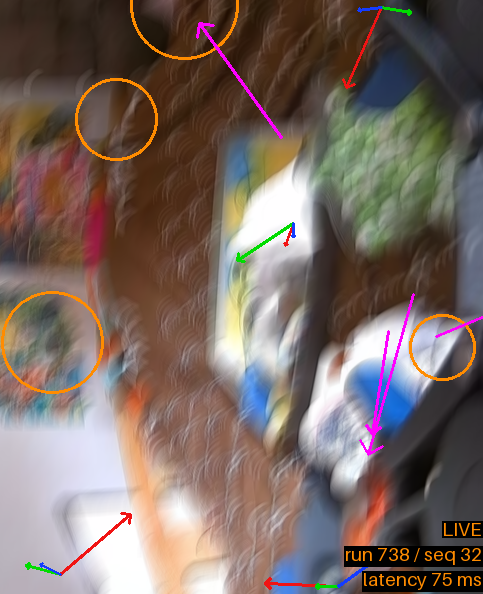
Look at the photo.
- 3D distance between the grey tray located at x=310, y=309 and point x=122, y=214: 0.524 m
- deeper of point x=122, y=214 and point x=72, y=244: Point x=72, y=244
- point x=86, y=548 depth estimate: 1.609 m
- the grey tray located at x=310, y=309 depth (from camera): 0.378 m
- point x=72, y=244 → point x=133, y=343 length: 0.502 m
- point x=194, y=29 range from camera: 0.449 m
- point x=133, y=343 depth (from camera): 0.865 m
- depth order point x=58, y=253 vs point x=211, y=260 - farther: Point x=58, y=253
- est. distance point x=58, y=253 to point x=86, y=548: 1.534 m
